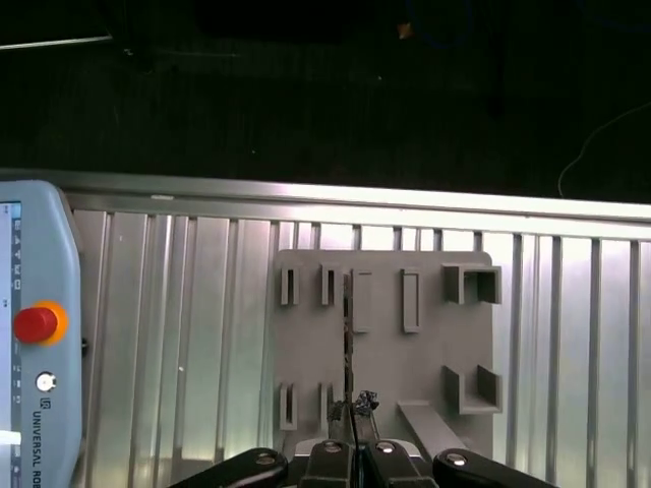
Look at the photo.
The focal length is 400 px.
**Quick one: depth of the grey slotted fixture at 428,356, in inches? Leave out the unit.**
14.9

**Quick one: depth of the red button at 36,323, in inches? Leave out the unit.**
12.5

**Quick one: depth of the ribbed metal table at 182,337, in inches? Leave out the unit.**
15.0

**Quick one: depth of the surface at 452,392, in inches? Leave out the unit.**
14.1

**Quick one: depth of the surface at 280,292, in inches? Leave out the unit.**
15.0

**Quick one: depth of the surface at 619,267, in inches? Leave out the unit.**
15.5

